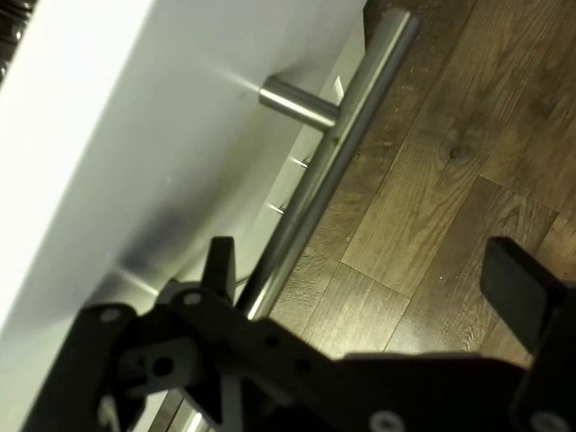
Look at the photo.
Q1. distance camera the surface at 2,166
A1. around 8.5 cm

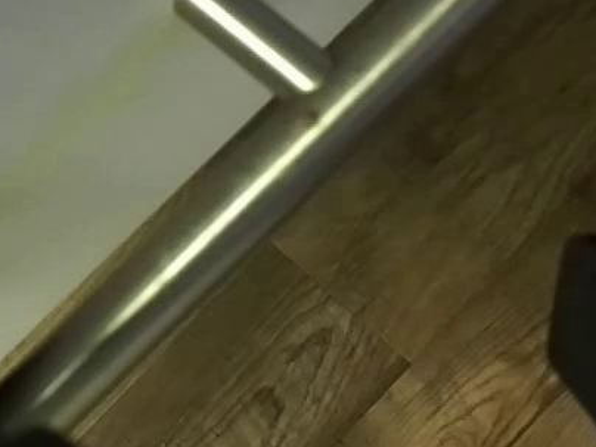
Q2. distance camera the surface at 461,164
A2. around 96.5 cm

